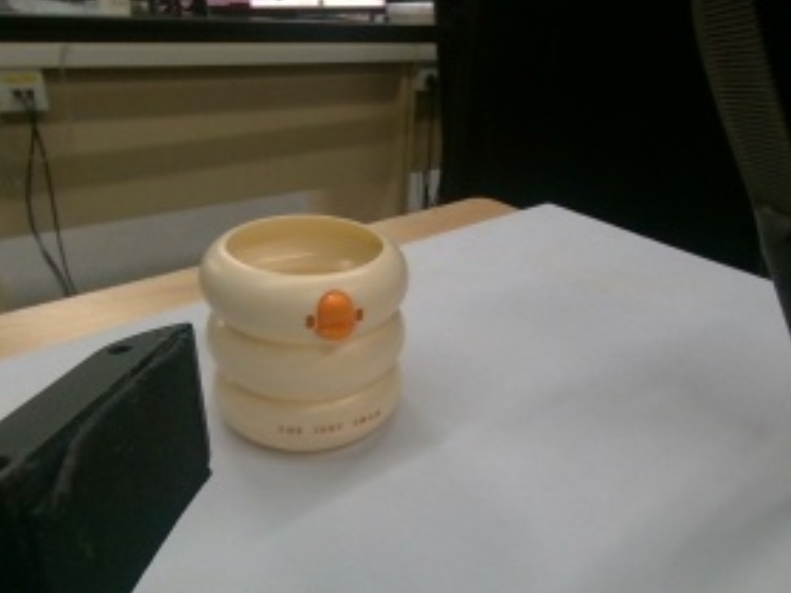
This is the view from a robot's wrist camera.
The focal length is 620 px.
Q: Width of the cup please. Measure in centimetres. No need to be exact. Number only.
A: 10
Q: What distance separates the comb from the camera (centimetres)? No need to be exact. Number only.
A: 25
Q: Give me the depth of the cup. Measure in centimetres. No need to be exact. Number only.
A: 28
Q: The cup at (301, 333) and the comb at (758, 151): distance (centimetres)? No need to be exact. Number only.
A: 21
